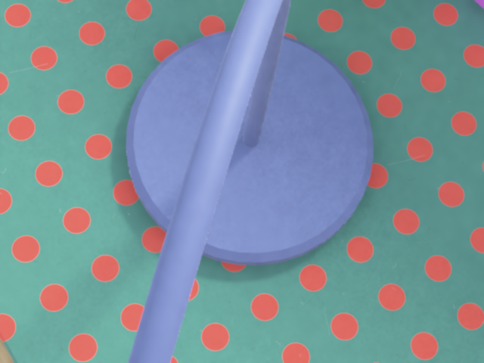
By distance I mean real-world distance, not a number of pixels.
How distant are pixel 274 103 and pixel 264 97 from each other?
4.03 inches

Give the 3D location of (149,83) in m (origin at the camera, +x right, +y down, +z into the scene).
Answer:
(-0.063, -0.066, 0.742)

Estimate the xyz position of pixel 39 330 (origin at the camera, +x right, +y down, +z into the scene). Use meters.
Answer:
(-0.129, 0.095, 0.701)

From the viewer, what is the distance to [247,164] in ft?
2.387

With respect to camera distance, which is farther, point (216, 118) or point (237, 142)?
point (237, 142)

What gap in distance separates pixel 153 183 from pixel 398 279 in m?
0.174

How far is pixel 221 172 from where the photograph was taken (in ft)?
1.008

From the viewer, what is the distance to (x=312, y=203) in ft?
2.370

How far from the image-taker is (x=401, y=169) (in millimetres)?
754

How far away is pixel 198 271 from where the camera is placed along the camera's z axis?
0.721 metres

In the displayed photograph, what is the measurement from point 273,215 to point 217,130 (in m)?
0.411

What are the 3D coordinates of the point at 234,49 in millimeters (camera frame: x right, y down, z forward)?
(-2, -39, 326)

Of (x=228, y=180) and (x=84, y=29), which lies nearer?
(x=228, y=180)

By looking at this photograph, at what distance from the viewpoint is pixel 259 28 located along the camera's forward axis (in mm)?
335

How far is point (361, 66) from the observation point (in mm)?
776

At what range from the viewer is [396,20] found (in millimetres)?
789

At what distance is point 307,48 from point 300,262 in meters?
0.149

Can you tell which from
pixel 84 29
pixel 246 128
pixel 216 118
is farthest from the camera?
pixel 84 29

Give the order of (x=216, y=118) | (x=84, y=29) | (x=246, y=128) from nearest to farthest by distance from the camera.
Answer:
(x=216, y=118) < (x=246, y=128) < (x=84, y=29)

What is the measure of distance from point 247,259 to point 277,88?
0.395ft

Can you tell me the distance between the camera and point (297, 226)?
71.7cm

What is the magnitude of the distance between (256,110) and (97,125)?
0.135m

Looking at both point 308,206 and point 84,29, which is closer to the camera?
point 308,206
